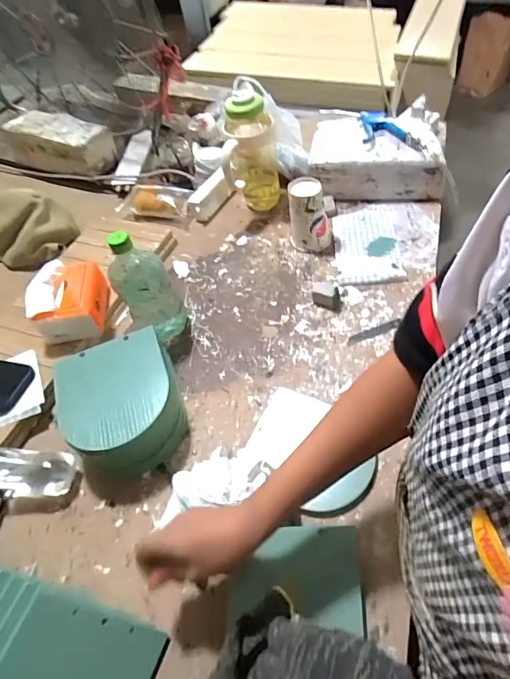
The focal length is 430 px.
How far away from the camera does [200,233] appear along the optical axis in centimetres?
96.1

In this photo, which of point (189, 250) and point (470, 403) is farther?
point (189, 250)

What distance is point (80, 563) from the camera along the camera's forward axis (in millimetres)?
591

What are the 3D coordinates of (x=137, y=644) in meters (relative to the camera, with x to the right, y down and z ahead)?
(-0.116, 0.313, 0.493)

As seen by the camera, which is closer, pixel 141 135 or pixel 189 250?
pixel 189 250

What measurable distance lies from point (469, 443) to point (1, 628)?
0.47 meters

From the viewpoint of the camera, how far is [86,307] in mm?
732

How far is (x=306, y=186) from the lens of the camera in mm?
773

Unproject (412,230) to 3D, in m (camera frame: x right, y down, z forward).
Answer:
(0.329, -0.230, 0.830)

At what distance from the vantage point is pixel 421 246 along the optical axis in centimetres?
79.7

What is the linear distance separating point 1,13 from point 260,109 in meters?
0.75

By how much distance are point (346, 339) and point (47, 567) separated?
50.4 cm

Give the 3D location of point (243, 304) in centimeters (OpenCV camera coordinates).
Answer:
(-1.5, -6.9, 80.0)

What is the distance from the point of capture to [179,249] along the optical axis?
3.090 ft

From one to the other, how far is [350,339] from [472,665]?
0.46m

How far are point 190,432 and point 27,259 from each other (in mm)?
549

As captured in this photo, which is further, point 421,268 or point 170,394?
point 421,268

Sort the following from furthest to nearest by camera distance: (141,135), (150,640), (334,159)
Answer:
(141,135) → (334,159) → (150,640)

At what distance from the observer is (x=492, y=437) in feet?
0.73

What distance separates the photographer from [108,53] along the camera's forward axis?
3.862 feet

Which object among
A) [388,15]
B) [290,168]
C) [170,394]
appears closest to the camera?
[170,394]

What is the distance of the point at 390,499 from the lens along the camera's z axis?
1.750ft

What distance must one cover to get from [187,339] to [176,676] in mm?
459
